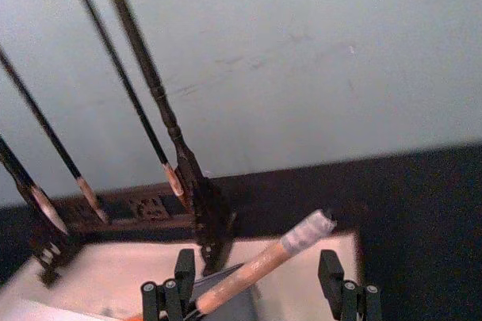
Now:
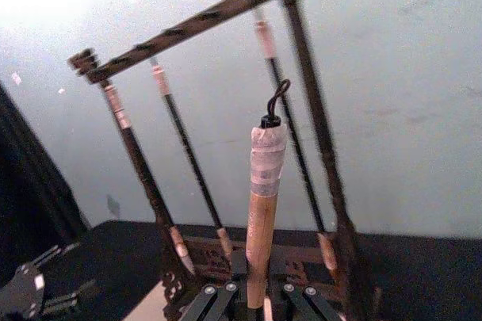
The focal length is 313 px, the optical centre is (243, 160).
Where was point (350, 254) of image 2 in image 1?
[193, 179]
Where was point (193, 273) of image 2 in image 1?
[68, 234]
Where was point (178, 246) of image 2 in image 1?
[44, 206]
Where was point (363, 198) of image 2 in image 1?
[227, 143]
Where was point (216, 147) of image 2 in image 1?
[86, 109]
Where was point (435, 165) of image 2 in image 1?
[277, 105]
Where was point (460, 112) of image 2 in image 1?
[287, 57]
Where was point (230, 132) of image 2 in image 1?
[96, 92]
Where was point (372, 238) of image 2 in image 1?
[239, 177]
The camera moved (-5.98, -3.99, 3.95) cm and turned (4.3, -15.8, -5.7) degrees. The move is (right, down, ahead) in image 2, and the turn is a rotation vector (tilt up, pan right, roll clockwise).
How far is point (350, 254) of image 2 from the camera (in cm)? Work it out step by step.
Same point in image 1: (193, 179)
Lens distortion: small
With the camera's turn undone = (193, 179) rotated by (-4.3, 15.8, 5.7) degrees = (277, 202)
Shift in x = 277 - 350 = -73 px
Pixels from centre = 277 - 243 = 34 px
Depth = (focal length * move right - pixels from centre * move ahead) / shift = (313 * (-5.98) - 34 * 3.95) / (-73) = (-1871.74 - 134.3) / (-73) = -2006.04 / (-73) = 27.5 cm
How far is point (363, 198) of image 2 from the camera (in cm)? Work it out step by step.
Same point in image 1: (227, 143)
Lens distortion: small
With the camera's turn undone = (227, 143) rotated by (-4.3, 15.8, 5.7) degrees = (315, 169)
Shift in x = 315 - 363 = -48 px
Pixels from centre = 315 - 243 = 72 px
Depth = (focal length * move right - pixels from centre * move ahead) / shift = (313 * (-5.98) - 72 * 3.95) / (-48) = (-1871.74 - 284.4) / (-48) = -2156.14 / (-48) = 44.9 cm
